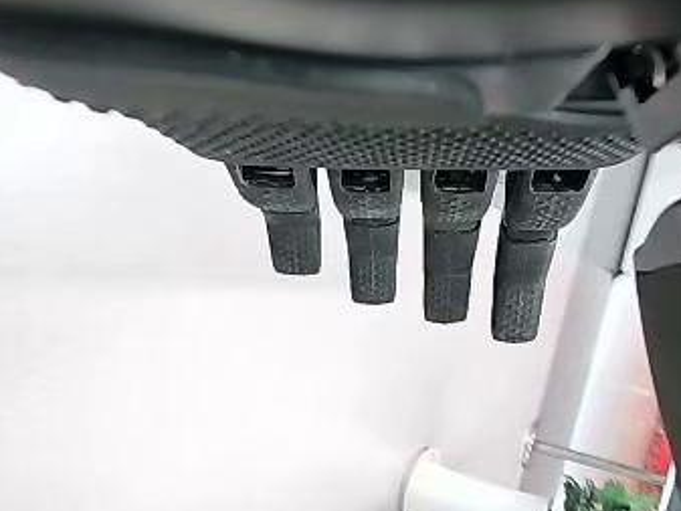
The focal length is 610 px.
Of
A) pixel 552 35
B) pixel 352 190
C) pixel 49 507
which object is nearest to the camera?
pixel 552 35

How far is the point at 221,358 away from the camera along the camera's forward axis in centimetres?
107.6

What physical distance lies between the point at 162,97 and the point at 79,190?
2.674 ft

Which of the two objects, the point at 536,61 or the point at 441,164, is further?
the point at 441,164

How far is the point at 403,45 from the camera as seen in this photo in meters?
0.054

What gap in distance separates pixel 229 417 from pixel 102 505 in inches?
10.78

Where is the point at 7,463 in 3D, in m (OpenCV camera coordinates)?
(-0.419, 0.264, 0.782)

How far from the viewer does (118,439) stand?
92.0cm

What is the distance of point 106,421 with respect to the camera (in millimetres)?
897

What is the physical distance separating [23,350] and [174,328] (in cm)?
23.4

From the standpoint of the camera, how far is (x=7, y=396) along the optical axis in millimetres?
774

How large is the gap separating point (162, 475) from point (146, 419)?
0.393ft

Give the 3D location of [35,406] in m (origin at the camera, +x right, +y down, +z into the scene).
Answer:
(-0.391, 0.197, 0.807)

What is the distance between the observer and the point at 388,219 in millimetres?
144

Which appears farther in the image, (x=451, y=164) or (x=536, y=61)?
(x=451, y=164)

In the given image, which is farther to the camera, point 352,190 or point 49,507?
point 49,507

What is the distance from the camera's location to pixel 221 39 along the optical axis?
56mm

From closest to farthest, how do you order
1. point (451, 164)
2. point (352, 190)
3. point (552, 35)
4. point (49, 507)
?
1. point (552, 35)
2. point (451, 164)
3. point (352, 190)
4. point (49, 507)

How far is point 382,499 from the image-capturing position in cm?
176.1

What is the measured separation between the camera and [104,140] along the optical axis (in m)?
0.838

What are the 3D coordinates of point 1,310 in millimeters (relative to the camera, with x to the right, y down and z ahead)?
(-396, 68, 758)

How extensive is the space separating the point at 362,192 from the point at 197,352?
37.43 inches

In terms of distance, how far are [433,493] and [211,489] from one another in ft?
3.119
